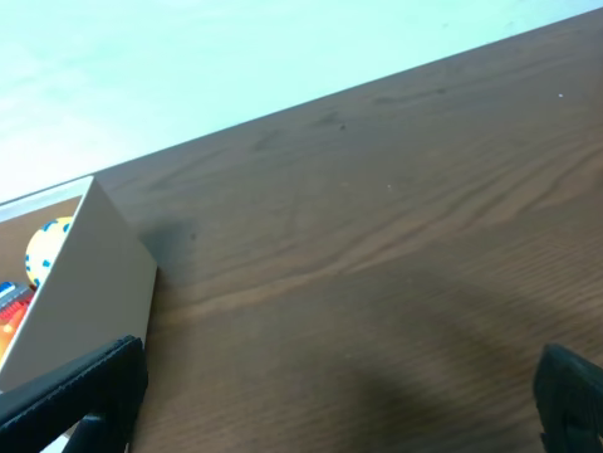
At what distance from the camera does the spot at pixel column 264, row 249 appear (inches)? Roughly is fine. 14
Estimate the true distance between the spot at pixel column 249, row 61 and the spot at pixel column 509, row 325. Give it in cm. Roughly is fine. 45
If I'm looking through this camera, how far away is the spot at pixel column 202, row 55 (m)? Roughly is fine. 0.53
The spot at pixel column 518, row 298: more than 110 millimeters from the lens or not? yes
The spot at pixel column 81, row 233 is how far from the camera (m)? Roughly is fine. 0.29
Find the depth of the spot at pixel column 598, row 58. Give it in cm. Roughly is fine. 45
